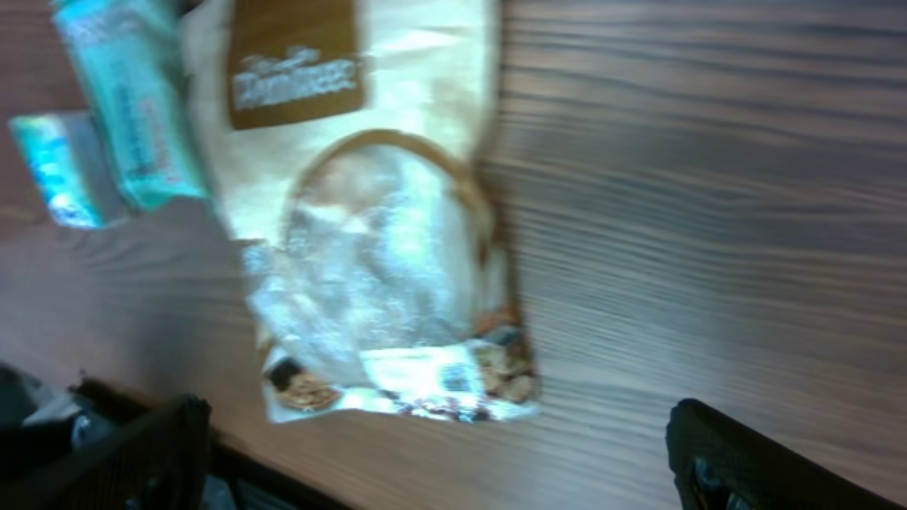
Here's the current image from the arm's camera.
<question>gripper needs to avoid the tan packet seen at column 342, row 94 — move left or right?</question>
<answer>right</answer>
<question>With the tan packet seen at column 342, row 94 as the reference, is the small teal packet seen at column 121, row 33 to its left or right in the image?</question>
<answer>left</answer>
